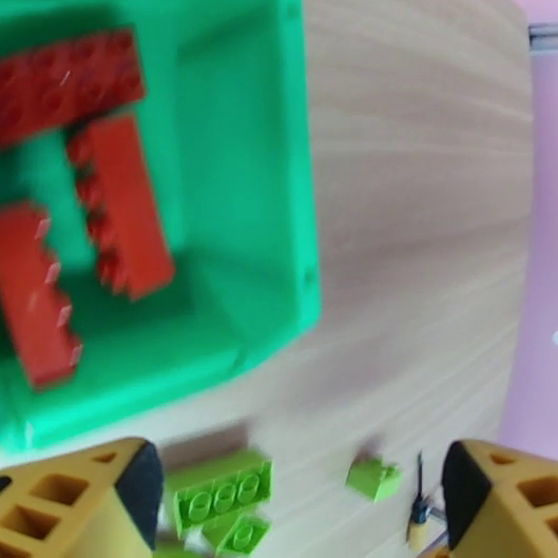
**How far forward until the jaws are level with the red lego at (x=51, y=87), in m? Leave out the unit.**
0.083

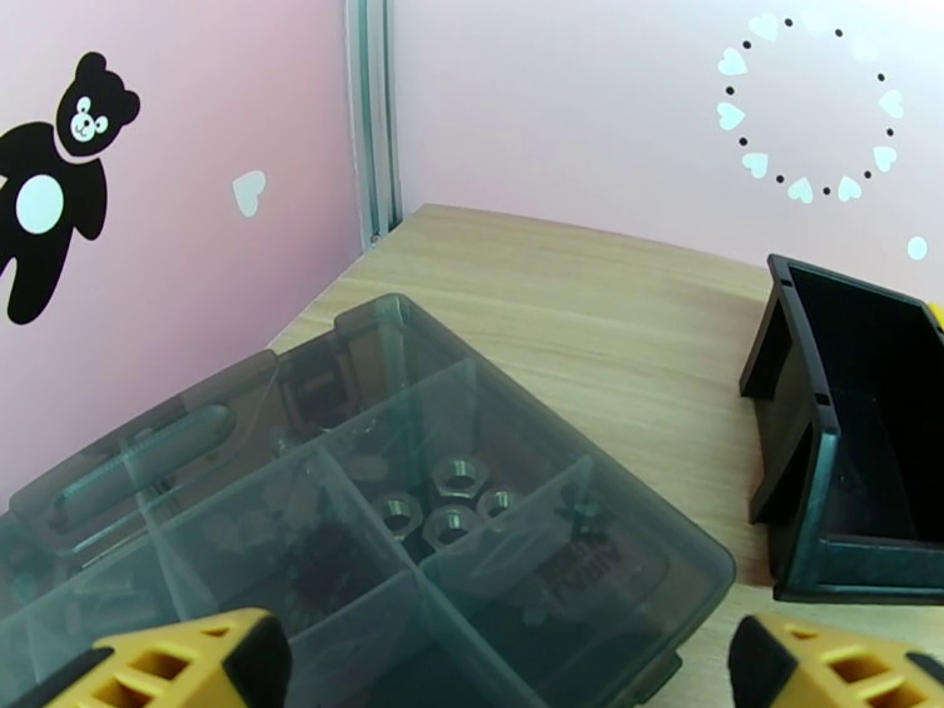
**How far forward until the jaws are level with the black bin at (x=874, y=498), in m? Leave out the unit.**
0.117

